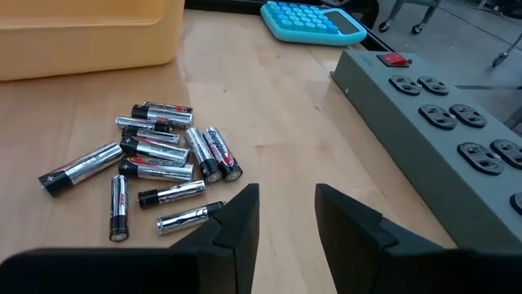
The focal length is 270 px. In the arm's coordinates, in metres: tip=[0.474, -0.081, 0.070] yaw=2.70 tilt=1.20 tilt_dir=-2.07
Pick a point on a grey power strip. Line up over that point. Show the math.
Grey power strip: pixel (466, 194)
Going straight down, the gripper lands at: (261, 269)
Error right in the picture ≈ 0.141 m
Error up in the picture ≈ 0.048 m
Picture right, in the arm's axes = (cos(yaw), sin(yaw)) = (cos(2.70), sin(2.70)) = (-0.904, 0.427)
Picture up, in the arm's axes = (-sin(yaw), cos(yaw)) = (-0.427, -0.904)
Move = error right · picture right + error up · picture up = 0.141 · (-0.904, 0.427) + 0.048 · (-0.427, -0.904) = (-0.148, 0.017) m
New position = tip + move = (0.474, -0.081) + (-0.148, 0.017) = (0.326, -0.064) m
Distance to move = √((-0.148)² + 0.017²) = 0.149 m
Lined up before the move (within 0.02 m)? 0.149 ≥ 0.02, so no
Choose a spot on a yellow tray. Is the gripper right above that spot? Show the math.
Yellow tray: pixel (66, 37)
Going straight down, the gripper lands at: (261, 269)
Error right in the picture ≈ -0.172 m
Error up in the picture ≈ 0.150 m
Picture right, in the arm's axes = (cos(yaw), sin(yaw)) = (cos(2.70), sin(2.70)) = (-0.904, 0.427)
Picture up, in the arm's axes = (-sin(yaw), cos(yaw)) = (-0.427, -0.904)
Move = error right · picture right + error up · picture up = -0.172 · (-0.904, 0.427) + 0.150 · (-0.427, -0.904) = (0.091, -0.209) m
New position = tip + move = (0.474, -0.081) + (0.091, -0.209) = (0.565, -0.290) m
Distance to move = √(0.091² + (-0.209)²) = 0.228 m
Lined up (within 0.02 m)? 0.228 ≥ 0.02, so no
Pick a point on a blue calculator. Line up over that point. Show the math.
Blue calculator: pixel (302, 24)
Going straight down, the gripper lands at: (261, 269)
Error right in the picture ≈ 0.049 m
Error up in the picture ≈ 0.334 m
Picture right, in the arm's axes = (cos(yaw), sin(yaw)) = (cos(2.70), sin(2.70)) = (-0.904, 0.427)
Picture up, in the arm's axes = (-sin(yaw), cos(yaw)) = (-0.427, -0.904)
Move = error right · picture right + error up · picture up = 0.049 · (-0.904, 0.427) + 0.334 · (-0.427, -0.904) = (-0.187, -0.281) m
New position = tip + move = (0.474, -0.081) + (-0.187, -0.281) = (0.287, -0.362) m
Distance to move = √((-0.187)² + (-0.281)²) = 0.338 m
Lined up before the move (within 0.02 m)? 0.338 ≥ 0.02, so no
